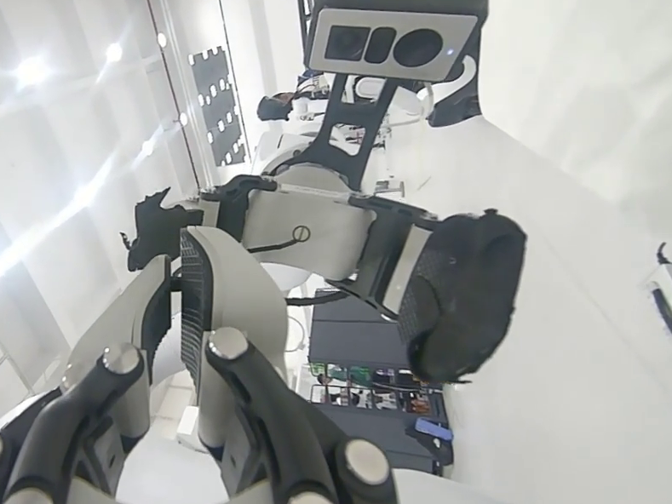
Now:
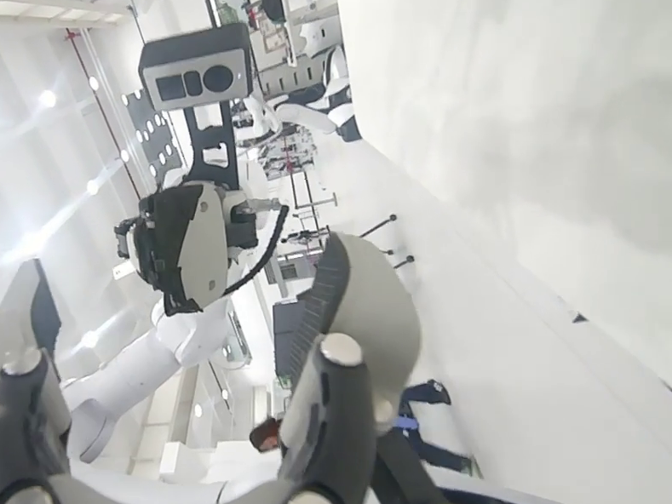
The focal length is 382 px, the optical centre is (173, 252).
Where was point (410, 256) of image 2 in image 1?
hidden
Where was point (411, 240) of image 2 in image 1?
hidden
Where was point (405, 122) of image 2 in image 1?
[568, 102]
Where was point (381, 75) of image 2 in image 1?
[540, 42]
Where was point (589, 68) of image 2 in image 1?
out of view
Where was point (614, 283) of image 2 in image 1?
out of view
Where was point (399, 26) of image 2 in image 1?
out of view
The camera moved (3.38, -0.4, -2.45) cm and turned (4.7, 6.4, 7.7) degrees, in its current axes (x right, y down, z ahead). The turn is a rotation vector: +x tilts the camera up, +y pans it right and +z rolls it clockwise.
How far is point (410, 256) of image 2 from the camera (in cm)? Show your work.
In image 1: hidden, so can't triangulate
Depth by eye: about 299.6 cm
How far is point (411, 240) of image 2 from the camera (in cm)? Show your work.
In image 1: hidden, so can't triangulate
Depth by eye: about 287.8 cm
